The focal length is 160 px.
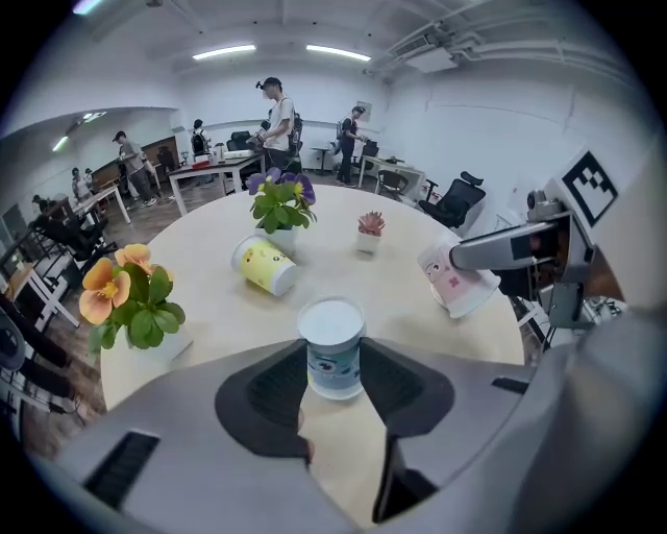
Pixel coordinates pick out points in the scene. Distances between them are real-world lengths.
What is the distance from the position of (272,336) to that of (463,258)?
233mm

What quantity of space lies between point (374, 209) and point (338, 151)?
358.5 centimetres

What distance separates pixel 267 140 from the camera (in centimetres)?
152.0

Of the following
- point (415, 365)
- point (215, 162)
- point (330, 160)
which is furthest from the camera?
point (330, 160)

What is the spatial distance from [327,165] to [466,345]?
4848mm

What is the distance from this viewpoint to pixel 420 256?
0.171 m

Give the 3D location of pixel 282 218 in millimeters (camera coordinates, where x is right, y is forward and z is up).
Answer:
(-71, 221, 66)

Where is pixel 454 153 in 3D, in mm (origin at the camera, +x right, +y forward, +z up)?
(2010, 1853, 1786)

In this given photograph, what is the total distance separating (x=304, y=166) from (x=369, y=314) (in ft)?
16.292

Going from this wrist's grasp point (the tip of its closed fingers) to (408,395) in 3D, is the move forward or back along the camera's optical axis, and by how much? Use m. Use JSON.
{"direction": "back", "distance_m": 0.054}

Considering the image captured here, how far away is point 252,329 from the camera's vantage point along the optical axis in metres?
0.187

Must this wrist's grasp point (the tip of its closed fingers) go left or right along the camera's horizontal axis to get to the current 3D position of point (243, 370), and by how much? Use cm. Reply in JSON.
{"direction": "left", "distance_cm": 4.6}

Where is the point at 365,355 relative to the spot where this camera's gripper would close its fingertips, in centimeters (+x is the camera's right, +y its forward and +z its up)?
(1.4, -1.6, -0.7)

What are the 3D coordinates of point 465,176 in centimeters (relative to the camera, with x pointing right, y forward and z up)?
(183.8, 160.5, 119.0)

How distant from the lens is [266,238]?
0.255 m

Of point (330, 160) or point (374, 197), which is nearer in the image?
point (374, 197)

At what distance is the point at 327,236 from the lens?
14.74 inches

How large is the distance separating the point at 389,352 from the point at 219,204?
0.643 m

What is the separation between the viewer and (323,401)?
13.5 centimetres

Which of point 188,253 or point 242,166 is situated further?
point 242,166

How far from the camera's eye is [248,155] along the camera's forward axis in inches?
55.80

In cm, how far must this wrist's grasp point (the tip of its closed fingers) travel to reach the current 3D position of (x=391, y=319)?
14.0

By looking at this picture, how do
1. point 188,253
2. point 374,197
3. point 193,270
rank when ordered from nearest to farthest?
1. point 193,270
2. point 188,253
3. point 374,197

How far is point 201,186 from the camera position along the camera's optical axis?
289.0cm

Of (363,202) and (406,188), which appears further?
(406,188)

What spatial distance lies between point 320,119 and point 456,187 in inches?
146.40

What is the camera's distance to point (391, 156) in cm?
270.0
